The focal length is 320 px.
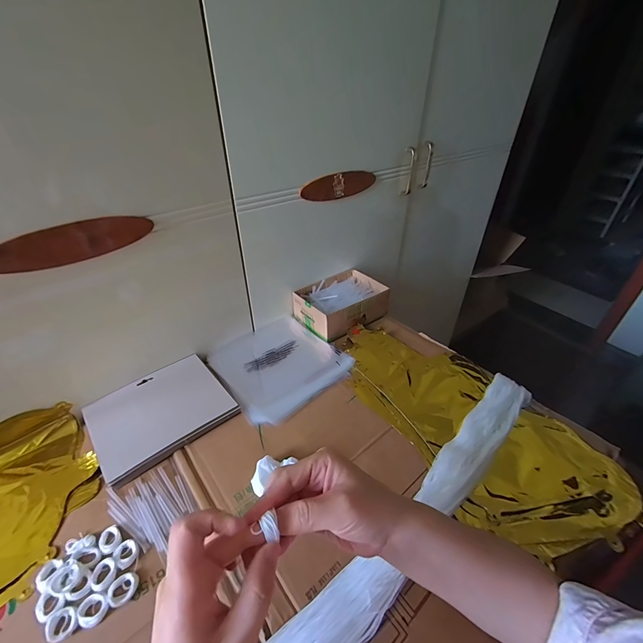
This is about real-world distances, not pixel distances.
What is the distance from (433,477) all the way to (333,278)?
48.0 cm

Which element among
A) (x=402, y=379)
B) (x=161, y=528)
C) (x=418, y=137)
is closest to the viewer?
(x=161, y=528)

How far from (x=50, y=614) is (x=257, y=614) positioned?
308mm

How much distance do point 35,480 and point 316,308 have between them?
20.06 inches

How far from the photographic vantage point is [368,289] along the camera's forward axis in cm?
76.3

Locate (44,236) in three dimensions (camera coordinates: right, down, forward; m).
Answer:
(-0.340, -0.104, 0.394)

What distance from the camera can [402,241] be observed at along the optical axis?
0.898m

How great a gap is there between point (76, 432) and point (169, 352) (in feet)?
0.594

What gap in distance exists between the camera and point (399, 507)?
253 mm

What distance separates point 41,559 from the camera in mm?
368

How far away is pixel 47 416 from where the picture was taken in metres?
0.492

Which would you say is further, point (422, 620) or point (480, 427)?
point (480, 427)

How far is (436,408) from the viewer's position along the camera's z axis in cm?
53.6

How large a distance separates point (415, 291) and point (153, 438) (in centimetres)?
119.9

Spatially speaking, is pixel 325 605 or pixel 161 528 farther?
pixel 161 528

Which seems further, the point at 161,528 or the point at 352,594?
the point at 161,528

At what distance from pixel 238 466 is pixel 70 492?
0.720 ft

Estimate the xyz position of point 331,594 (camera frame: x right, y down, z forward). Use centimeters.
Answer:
(1.0, 29.0, 34.0)

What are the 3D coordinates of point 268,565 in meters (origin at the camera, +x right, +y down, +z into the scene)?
(-0.033, 0.152, 0.200)

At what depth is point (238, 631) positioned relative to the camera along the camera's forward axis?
0.175 m

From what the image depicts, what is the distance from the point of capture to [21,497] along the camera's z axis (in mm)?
424

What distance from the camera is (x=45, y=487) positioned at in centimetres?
43.4

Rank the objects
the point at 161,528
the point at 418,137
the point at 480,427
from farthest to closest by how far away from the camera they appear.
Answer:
1. the point at 418,137
2. the point at 480,427
3. the point at 161,528
